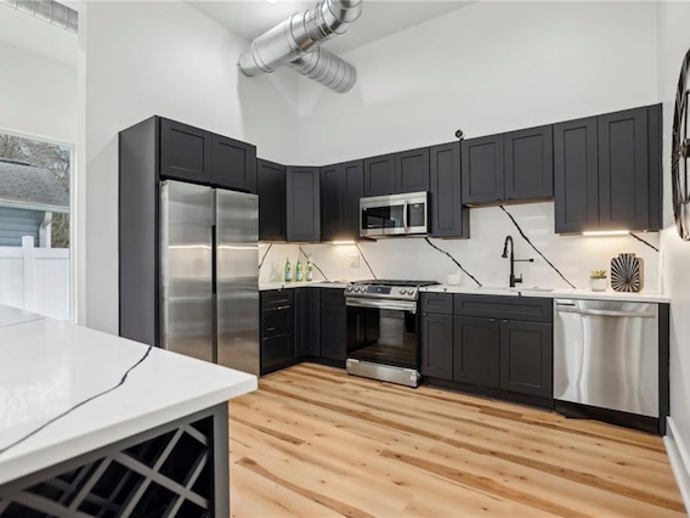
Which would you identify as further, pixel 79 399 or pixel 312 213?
pixel 312 213

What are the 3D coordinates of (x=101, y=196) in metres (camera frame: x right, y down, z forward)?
(-2.05, -0.53, 3.31)

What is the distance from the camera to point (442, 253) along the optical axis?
427 centimetres

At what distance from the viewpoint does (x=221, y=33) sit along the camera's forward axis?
4300mm

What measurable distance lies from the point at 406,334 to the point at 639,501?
2.05m

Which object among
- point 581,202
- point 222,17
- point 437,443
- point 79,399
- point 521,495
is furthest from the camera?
point 222,17

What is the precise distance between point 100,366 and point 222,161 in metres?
2.86

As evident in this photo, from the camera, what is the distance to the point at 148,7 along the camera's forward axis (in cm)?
365

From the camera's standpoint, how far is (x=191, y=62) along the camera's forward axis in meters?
4.01

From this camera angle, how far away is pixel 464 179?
3812 mm

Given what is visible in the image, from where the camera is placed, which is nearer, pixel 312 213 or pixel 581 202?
pixel 581 202

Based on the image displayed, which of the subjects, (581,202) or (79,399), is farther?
(581,202)

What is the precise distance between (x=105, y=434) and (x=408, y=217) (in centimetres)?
363

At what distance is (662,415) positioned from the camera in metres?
2.73

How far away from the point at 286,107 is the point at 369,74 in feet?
3.78

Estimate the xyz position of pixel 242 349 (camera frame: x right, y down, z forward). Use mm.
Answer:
(-951, 837, 3670)

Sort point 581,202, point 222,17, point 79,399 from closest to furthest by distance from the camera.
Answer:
point 79,399, point 581,202, point 222,17

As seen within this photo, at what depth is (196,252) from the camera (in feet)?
10.7

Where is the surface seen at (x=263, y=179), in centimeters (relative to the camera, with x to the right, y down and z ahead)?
(-90, -87, 436)

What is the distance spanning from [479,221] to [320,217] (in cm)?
176

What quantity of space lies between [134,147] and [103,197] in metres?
0.50

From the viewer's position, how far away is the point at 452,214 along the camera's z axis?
3888mm

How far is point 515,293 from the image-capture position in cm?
332
